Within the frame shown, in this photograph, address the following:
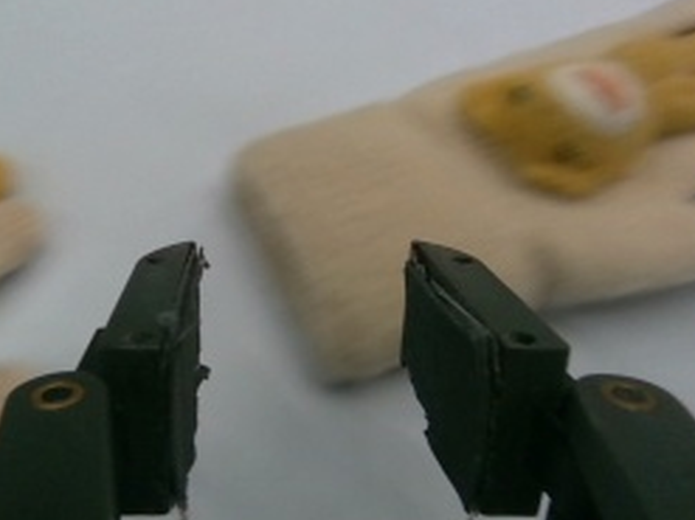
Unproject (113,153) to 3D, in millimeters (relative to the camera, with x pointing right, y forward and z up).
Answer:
(-72, 181, 33)

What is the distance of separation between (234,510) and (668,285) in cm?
11.2

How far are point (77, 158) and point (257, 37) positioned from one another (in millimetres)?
80

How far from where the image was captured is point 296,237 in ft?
0.467

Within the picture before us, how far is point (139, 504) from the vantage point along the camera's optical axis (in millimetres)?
73

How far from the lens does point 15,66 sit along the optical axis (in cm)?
19.9

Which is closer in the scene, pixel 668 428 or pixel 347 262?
pixel 668 428

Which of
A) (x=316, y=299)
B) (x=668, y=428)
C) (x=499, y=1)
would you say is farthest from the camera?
(x=499, y=1)

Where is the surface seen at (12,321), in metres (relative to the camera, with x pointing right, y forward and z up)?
(-0.086, 0.146, -0.016)

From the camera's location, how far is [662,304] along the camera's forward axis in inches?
6.58

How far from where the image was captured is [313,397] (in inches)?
5.70

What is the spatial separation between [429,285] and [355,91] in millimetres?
127

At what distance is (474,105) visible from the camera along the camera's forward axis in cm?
17.2

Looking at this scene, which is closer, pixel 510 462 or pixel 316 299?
pixel 510 462

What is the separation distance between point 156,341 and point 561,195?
12.4 cm

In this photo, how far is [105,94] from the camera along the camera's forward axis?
195 mm

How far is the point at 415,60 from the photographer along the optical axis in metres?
0.216

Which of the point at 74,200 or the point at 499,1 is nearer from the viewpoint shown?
the point at 74,200

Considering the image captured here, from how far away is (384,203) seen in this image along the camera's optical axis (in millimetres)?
149

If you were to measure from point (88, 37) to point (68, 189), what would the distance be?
7.3 centimetres

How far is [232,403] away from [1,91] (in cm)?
13.8

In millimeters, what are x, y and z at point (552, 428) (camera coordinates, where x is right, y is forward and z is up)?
(23, 75, -19)

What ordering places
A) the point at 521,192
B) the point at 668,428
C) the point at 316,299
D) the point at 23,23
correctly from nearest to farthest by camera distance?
1. the point at 668,428
2. the point at 316,299
3. the point at 521,192
4. the point at 23,23
